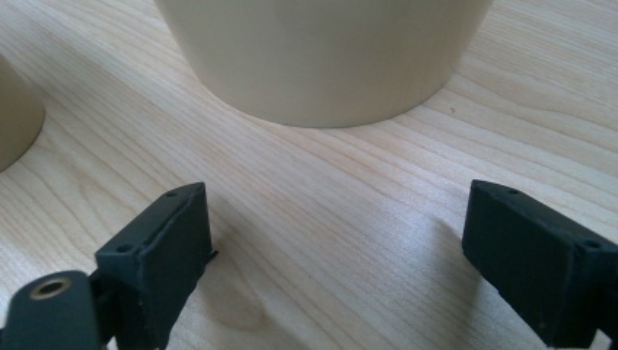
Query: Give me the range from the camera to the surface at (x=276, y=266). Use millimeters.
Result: 99mm
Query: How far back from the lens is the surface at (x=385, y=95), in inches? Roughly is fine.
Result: 4in
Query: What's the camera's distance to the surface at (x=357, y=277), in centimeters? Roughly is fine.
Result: 10cm
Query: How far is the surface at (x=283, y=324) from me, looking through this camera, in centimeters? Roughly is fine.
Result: 9cm
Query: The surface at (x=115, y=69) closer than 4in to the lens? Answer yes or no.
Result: no
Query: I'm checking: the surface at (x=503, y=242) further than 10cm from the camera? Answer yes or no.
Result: no
